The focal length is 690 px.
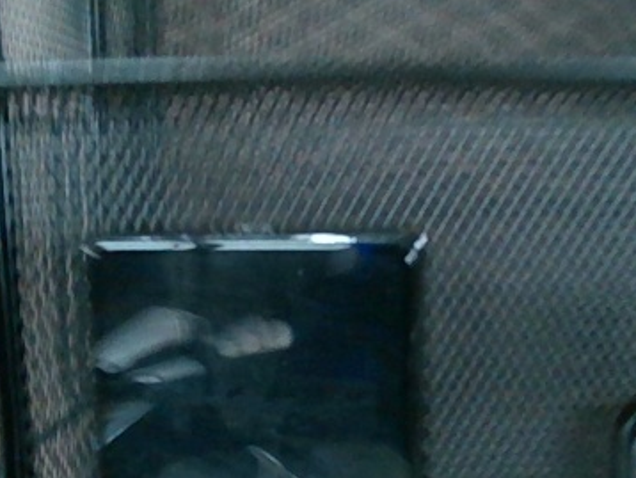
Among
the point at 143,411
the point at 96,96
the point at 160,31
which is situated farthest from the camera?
the point at 160,31

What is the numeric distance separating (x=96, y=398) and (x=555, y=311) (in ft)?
0.64

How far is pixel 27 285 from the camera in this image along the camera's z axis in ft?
0.56

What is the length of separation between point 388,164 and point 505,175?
0.05 meters

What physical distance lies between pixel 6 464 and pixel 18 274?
0.150 feet

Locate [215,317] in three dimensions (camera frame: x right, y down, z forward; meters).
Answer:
(-0.023, 0.018, 0.157)

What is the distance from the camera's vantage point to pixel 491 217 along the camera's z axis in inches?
11.15

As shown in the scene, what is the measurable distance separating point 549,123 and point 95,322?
0.20m

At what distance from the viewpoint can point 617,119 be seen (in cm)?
28.2

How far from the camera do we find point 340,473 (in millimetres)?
159

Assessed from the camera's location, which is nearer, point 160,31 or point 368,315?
point 368,315

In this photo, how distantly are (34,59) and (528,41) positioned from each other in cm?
19.1

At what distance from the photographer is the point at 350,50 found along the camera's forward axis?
281mm

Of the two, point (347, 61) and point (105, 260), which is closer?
point (105, 260)

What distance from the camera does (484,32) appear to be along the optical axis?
0.919 ft

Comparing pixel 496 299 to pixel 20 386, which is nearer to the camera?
pixel 20 386

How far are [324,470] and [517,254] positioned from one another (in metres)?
0.16

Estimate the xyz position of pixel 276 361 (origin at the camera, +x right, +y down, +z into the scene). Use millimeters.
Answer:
(-10, 28, 157)

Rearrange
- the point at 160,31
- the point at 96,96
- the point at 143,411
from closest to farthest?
1. the point at 96,96
2. the point at 143,411
3. the point at 160,31

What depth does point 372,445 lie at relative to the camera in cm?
15.8

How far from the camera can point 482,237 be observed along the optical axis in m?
0.28

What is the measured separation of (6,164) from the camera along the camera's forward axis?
0.16m

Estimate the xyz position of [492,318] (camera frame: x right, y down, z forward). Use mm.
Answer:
(73, 33, 286)
